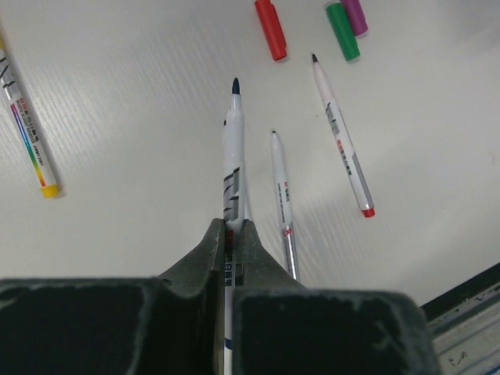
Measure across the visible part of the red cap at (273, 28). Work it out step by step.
Actual size: about 1.4 cm
Edge pixels: (263, 32), (281, 26)
Size in pixels = sqrt((281 - 263)^2 + (32 - 26)^2) = 19 px
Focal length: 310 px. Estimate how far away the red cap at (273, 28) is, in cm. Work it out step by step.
Depth = focal length * actual size / size in pixels = 310 * 1.4 / 19 = 22.8 cm
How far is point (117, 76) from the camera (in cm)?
21.1
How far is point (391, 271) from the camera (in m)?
0.27
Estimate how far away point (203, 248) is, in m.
0.10
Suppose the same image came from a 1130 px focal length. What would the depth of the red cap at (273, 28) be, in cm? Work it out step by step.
Depth = focal length * actual size / size in pixels = 1130 * 1.4 / 19 = 83.3 cm
